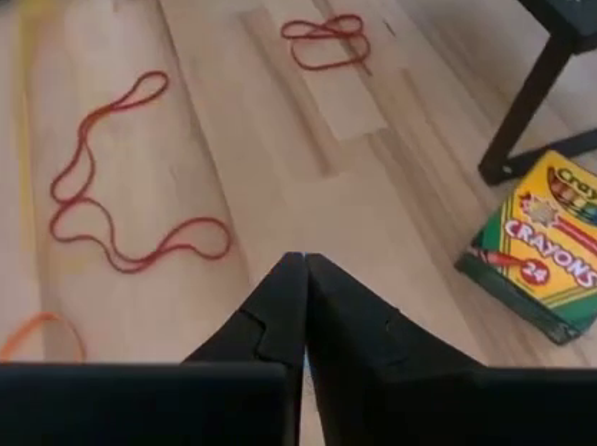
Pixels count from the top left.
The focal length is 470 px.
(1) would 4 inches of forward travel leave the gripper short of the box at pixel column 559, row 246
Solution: yes
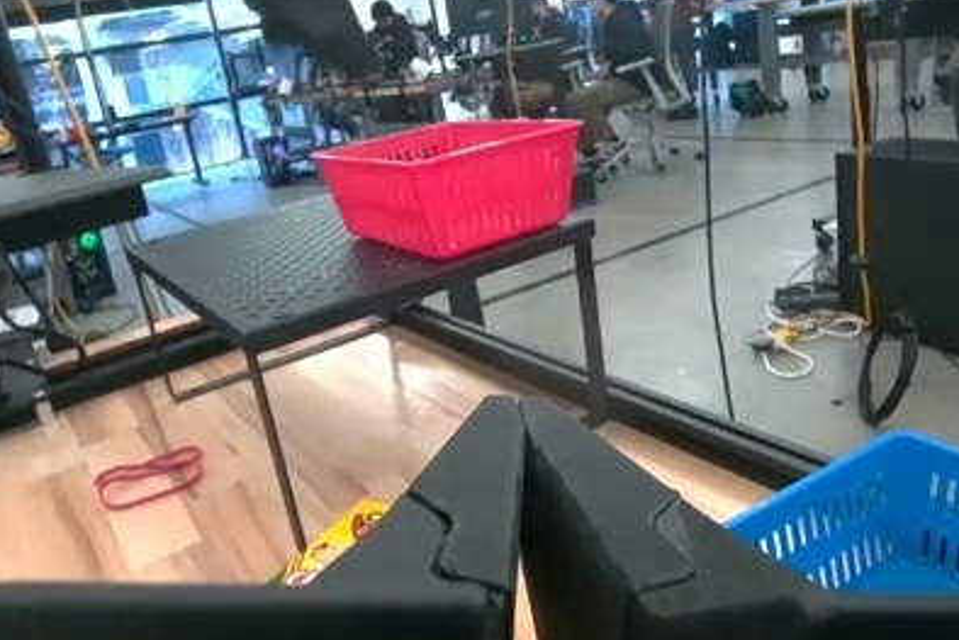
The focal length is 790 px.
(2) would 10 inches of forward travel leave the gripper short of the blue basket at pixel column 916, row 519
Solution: no
